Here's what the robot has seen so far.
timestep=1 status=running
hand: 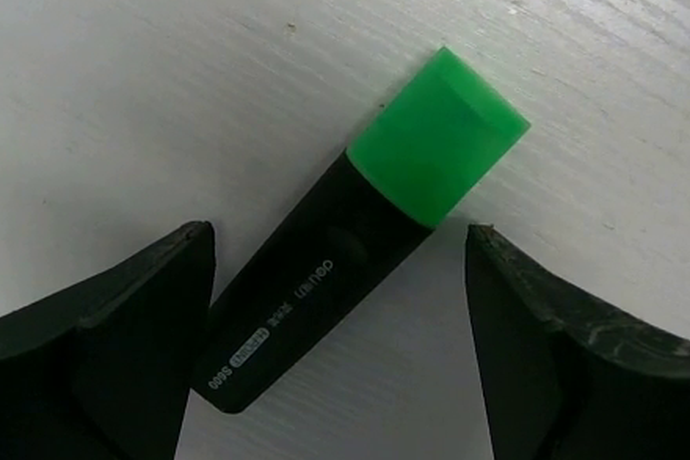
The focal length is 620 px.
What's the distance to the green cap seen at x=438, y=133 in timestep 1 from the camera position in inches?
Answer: 5.1
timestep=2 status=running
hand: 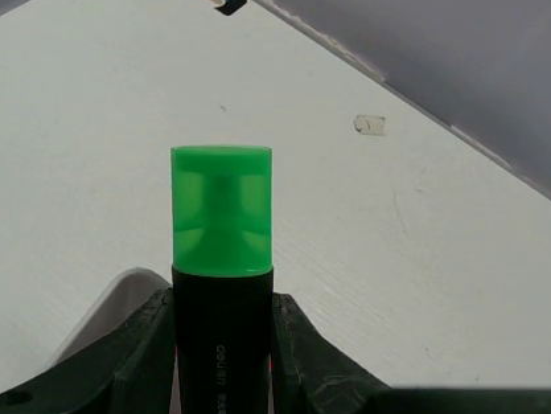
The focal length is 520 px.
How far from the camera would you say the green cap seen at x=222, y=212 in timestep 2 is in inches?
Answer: 4.8
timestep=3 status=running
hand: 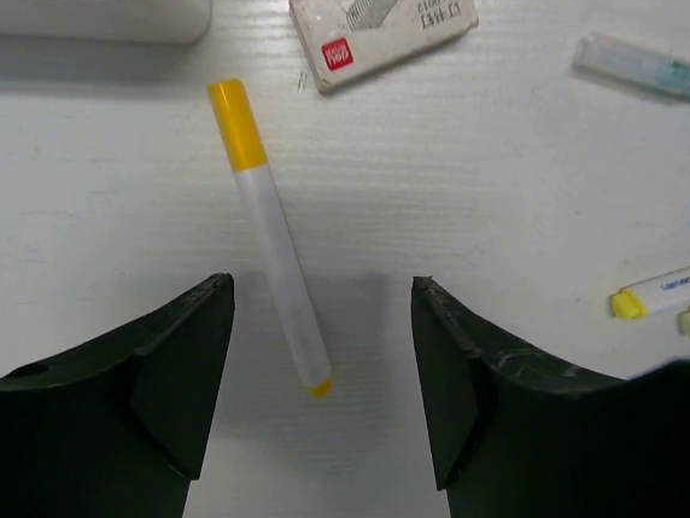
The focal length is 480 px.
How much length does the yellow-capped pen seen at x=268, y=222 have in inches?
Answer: 4.8
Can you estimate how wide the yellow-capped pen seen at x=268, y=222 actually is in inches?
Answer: 0.5
